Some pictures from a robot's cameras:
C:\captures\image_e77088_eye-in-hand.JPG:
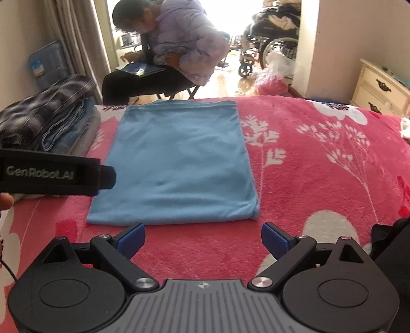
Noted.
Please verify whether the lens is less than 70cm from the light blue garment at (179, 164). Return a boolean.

true

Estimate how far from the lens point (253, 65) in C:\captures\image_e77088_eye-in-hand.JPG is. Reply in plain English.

The camera is 186cm from point (253, 65) in C:\captures\image_e77088_eye-in-hand.JPG.

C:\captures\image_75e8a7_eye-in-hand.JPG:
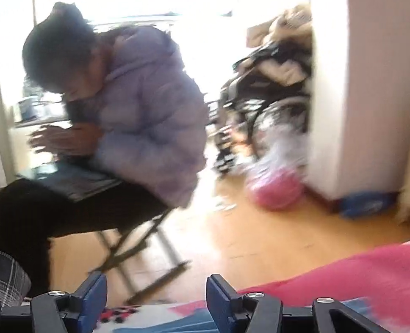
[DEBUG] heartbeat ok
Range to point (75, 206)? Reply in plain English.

67cm.

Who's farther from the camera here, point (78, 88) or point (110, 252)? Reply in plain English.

Point (110, 252) sits farther back.

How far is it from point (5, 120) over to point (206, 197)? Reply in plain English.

Straight line: 107cm.

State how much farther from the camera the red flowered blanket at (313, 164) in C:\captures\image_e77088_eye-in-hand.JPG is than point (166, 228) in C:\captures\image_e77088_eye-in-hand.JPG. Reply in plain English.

6cm farther.

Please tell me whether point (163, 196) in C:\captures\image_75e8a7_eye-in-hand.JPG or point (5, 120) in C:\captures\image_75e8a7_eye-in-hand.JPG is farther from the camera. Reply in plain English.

That would be point (5, 120) in C:\captures\image_75e8a7_eye-in-hand.JPG.

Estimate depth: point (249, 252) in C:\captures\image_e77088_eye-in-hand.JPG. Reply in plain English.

The depth is 22cm.

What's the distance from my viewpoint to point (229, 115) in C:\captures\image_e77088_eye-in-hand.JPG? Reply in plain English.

The camera is 38cm from point (229, 115) in C:\captures\image_e77088_eye-in-hand.JPG.

